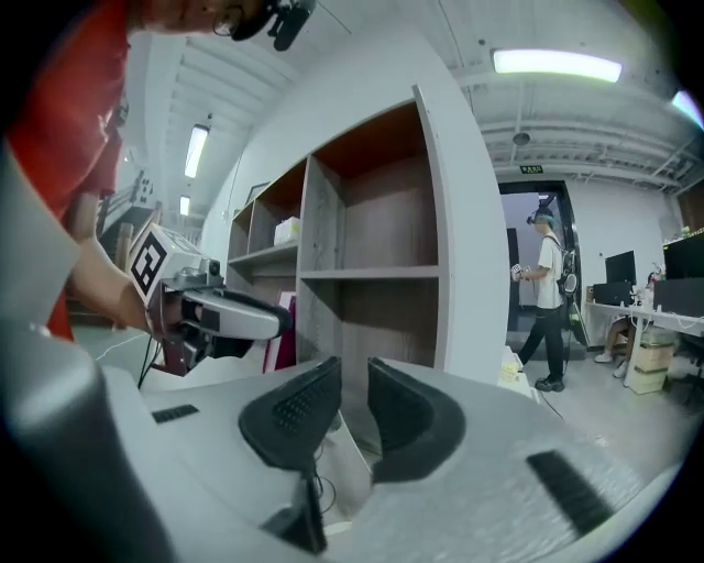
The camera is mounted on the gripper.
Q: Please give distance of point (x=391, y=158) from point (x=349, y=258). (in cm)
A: approx 26.0 centimetres
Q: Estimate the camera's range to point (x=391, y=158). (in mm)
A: It's 330 millimetres away.
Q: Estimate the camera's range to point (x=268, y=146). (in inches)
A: It's roughly 35.3 inches from the lens.
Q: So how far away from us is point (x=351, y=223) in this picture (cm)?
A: It's 41.0 centimetres away.
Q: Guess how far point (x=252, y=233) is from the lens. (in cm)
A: 50.3 centimetres from the camera.
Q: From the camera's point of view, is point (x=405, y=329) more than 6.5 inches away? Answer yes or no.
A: yes
